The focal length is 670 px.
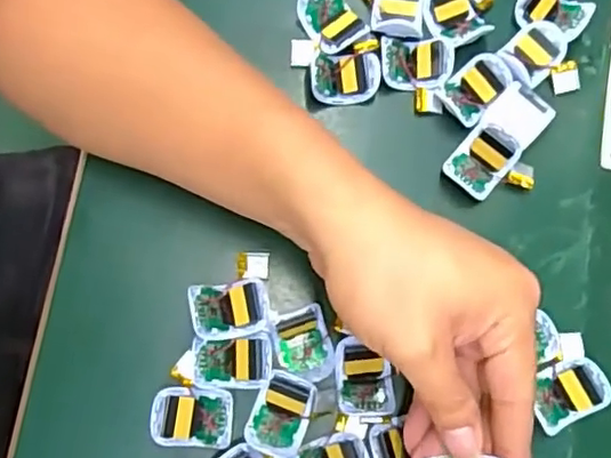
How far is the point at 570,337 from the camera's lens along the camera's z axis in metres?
0.37

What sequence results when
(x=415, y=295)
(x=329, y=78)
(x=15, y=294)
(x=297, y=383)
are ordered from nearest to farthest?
(x=415, y=295) < (x=297, y=383) < (x=329, y=78) < (x=15, y=294)

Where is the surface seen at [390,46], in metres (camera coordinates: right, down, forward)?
(0.049, -0.107, 0.394)

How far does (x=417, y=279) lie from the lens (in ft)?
0.90

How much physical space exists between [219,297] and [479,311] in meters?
0.15

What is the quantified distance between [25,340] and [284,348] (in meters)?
0.24

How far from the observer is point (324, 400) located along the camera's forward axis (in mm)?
360

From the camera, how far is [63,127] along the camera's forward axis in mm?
360

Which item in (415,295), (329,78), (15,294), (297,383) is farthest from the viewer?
(15,294)

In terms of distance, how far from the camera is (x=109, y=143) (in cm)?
34.9

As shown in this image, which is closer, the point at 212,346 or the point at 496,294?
the point at 496,294

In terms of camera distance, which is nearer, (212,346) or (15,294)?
(212,346)

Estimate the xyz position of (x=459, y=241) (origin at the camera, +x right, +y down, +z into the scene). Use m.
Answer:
(0.065, 0.005, 0.284)

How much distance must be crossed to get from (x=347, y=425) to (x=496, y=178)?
6.41 inches

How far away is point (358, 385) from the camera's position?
0.36 metres

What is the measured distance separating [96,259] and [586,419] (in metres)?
0.29

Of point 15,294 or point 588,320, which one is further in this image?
point 15,294

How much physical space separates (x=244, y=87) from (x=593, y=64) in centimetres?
22.9

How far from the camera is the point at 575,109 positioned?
15.95 inches

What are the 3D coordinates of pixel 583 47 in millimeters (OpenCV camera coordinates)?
(166, -109, 408)

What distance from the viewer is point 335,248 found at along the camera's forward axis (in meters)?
0.28

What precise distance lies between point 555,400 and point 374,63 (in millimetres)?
213

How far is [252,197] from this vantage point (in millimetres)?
313
